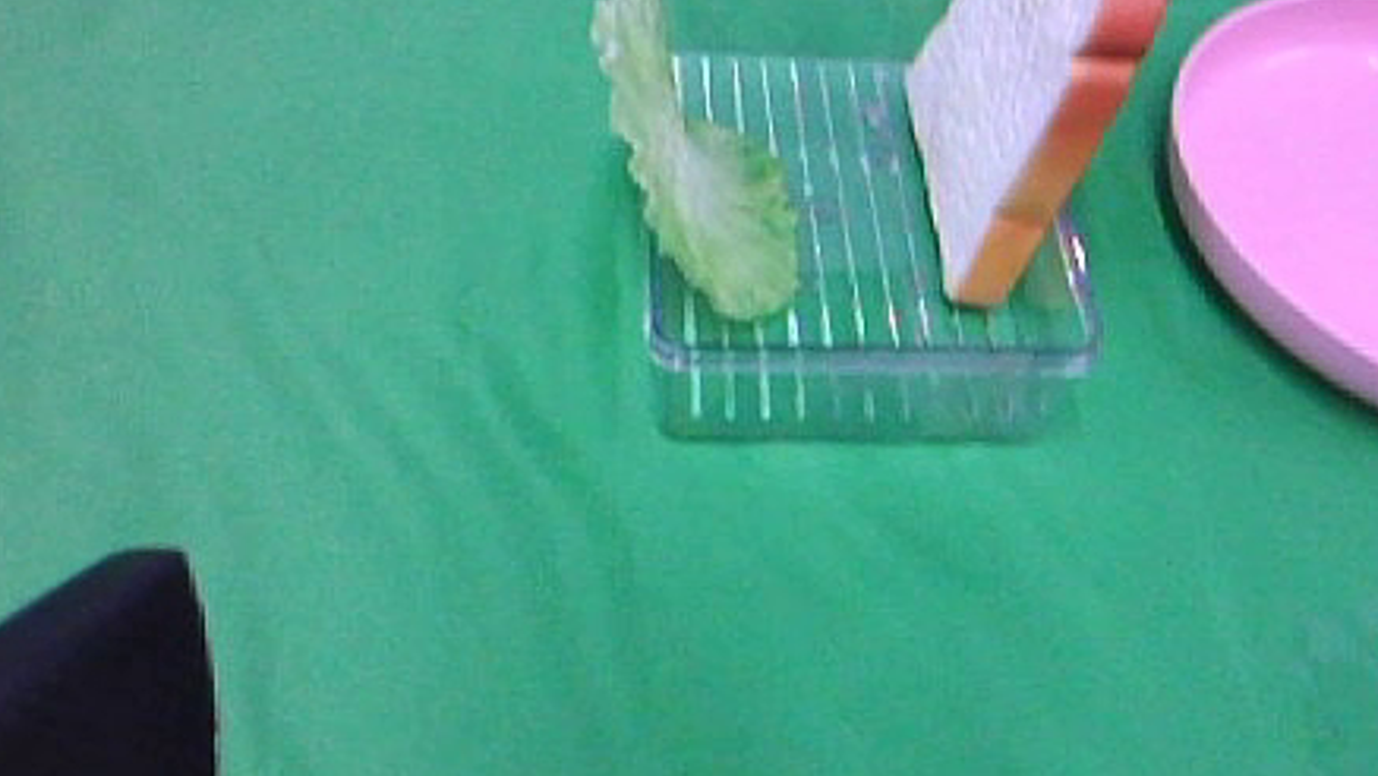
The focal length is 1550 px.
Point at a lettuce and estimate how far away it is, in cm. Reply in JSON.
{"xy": [720, 206], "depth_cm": 51.6}
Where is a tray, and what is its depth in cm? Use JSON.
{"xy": [796, 23], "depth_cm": 58.4}
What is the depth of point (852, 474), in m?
0.47
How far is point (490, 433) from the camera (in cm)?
45.8
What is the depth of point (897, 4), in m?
0.58
